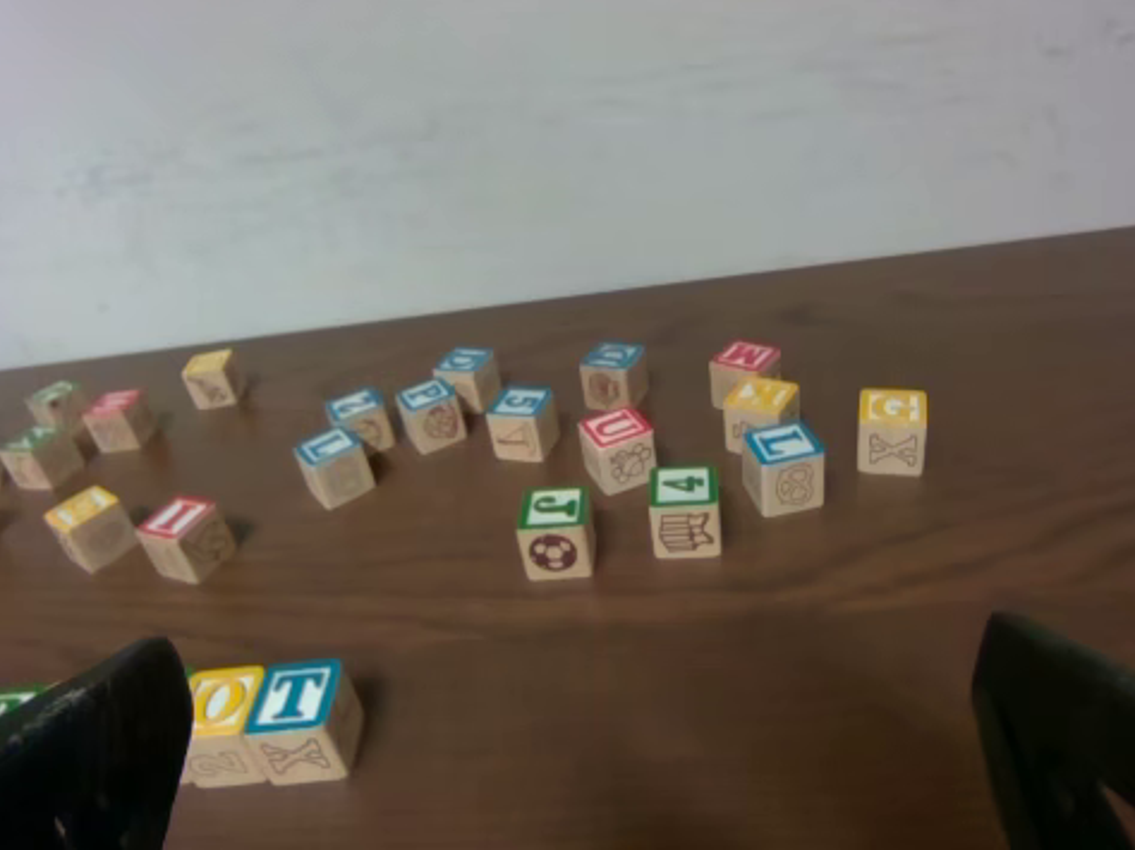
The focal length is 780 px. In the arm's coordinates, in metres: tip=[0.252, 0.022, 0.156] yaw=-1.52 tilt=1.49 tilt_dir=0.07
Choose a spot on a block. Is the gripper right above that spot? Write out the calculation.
Block: pixel (307, 714)
Spot straight below the gripper: below the picture
Gap right in the picture ≈ -0.111 m
Gap up in the picture ≈ 0.117 m
Picture right, in the arm's axes = (cos(yaw), sin(yaw)) = (cos(-1.52), sin(-1.52)) = (0.051, -0.999)
Picture up, in the arm's axes = (-sin(yaw), cos(yaw)) = (0.999, 0.051)
Move = gap right × picture right + gap up × picture up = -0.111 × (0.051, -0.999) + 0.117 × (0.999, 0.051) = (0.111, 0.117) m
New position = tip + move = (0.252, 0.022) + (0.111, 0.117) = (0.363, 0.139) m
Distance to move = √(0.111² + 0.117²) = 0.161 m
Lined up (within 0.02 m)? 0.161 ≥ 0.02, so no
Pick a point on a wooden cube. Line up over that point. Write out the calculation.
Wooden cube: pixel (556, 535)
Spot straight below the gripper: below the picture
Gap right in the picture ≈ -0.026 m
Gap up in the picture ≈ 0.204 m
Picture right, in the arm's axes = (cos(yaw), sin(yaw)) = (cos(-1.52), sin(-1.52)) = (0.051, -0.999)
Picture up, in the arm's axes = (-sin(yaw), cos(yaw)) = (0.999, 0.051)
Move = gap right × picture right + gap up × picture up = -0.026 × (0.051, -0.999) + 0.204 × (0.999, 0.051) = (0.202, 0.036) m
New position = tip + move = (0.252, 0.022) + (0.202, 0.036) = (0.454, 0.058) m
Distance to move = √(0.202² + 0.036²) = 0.205 m
Already lined up (within 0.02 m)? 0.205 ≥ 0.02, so no
